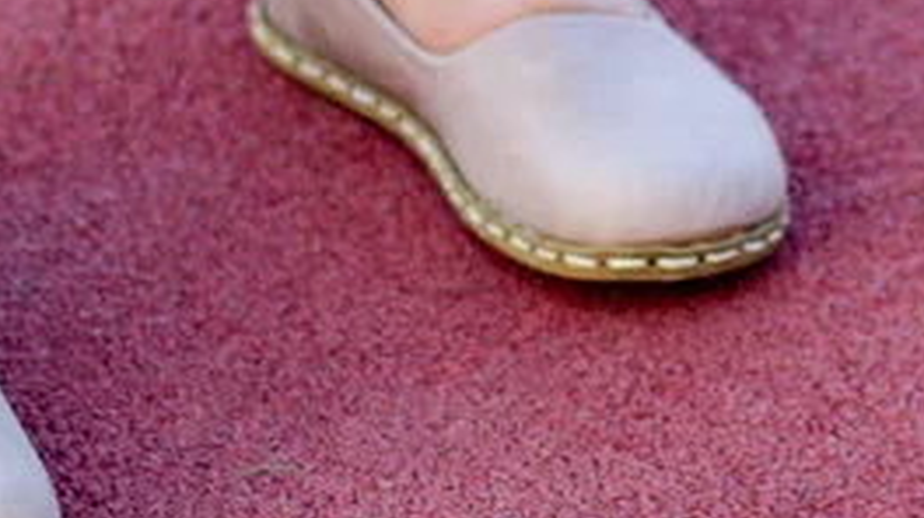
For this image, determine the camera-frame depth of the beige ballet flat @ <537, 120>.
It's roughly 169.2cm from the lens.
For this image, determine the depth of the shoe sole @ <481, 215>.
It's roughly 170.4cm from the lens.
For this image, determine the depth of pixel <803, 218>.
It's roughly 173.8cm from the lens.
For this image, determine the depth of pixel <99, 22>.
It's roughly 188.8cm from the lens.
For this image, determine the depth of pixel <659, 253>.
It's roughly 166.2cm from the lens.
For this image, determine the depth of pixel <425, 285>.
It's roughly 169.6cm from the lens.
